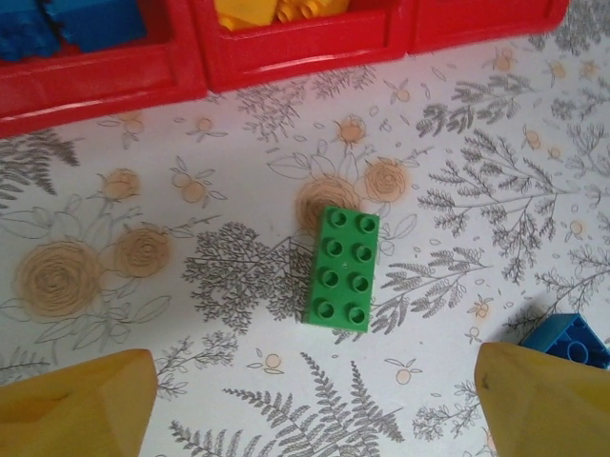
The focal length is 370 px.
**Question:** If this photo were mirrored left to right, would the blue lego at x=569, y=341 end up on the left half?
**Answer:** Yes.

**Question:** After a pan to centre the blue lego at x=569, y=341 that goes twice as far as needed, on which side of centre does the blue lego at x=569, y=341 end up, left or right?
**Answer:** Left.

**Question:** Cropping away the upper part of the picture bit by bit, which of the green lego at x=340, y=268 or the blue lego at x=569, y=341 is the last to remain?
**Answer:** The blue lego.

